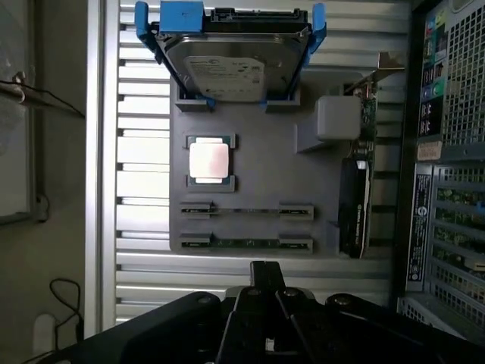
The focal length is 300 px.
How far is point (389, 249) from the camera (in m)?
0.344
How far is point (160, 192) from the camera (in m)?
0.349
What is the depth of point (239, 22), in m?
0.185
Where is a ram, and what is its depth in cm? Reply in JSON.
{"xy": [247, 243], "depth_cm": 34.1}
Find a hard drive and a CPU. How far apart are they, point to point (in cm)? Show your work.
Hard drive: pixel (228, 72), depth ≈ 24.0 cm
CPU: pixel (211, 159), depth ≈ 32.4 cm
Difference in the image plane ≈ 6.7 cm
Depth difference = 32.4 − 24.0 = 8.4 cm
Straight-line distance = √(difference in the image plane² + depth difference²) = √(6.7² + 8.4²) = 10.7 cm
